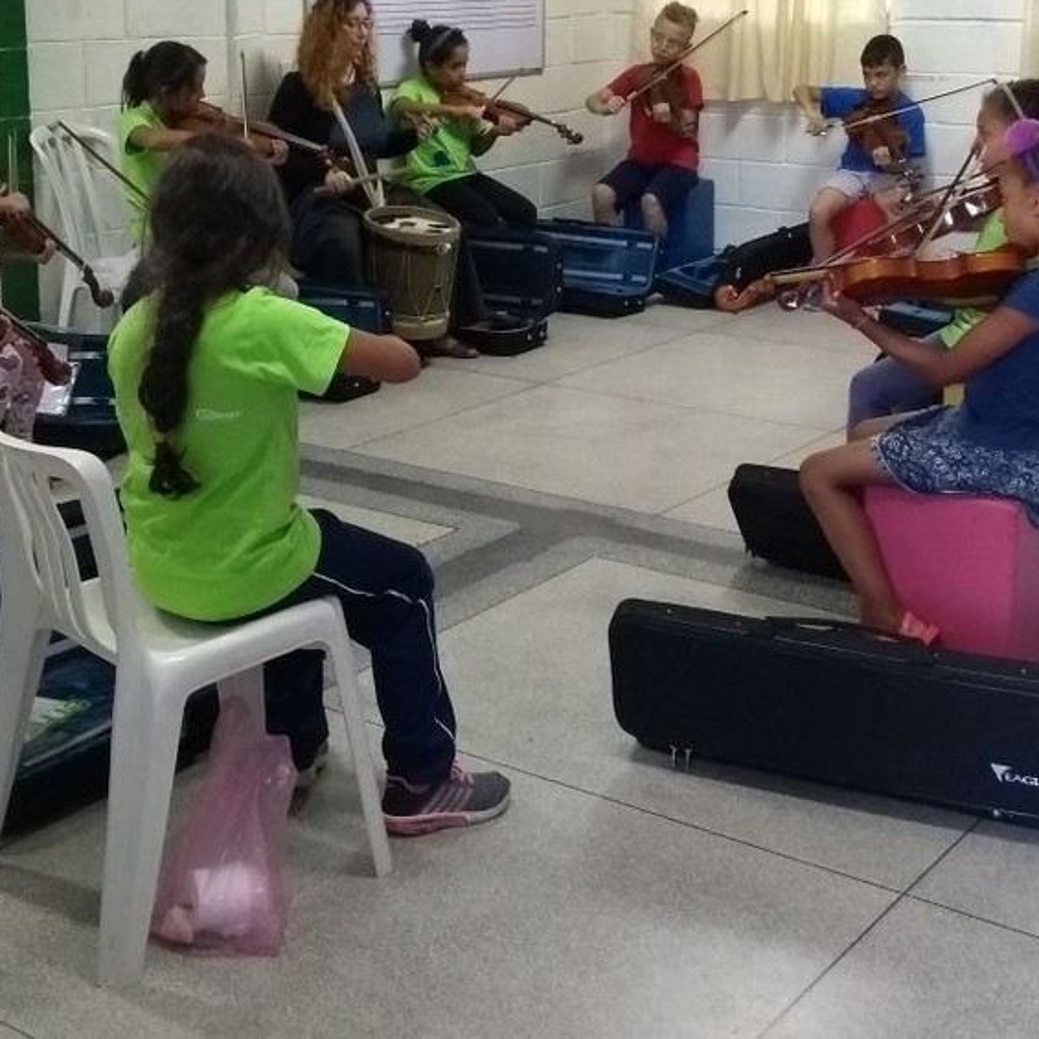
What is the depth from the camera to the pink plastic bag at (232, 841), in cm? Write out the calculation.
Edges: (256, 701), (214, 952)
True size across the line of sight ~ 33.4 cm
Size in pixels = sqrt((256 - 214)**2 + (952 - 701)**2) = 254 px
Focal length ~ 1720 px
Distance from the camera = focal length * true size / size in pixels = 1720 * 33.4 / 254 = 226.2 cm
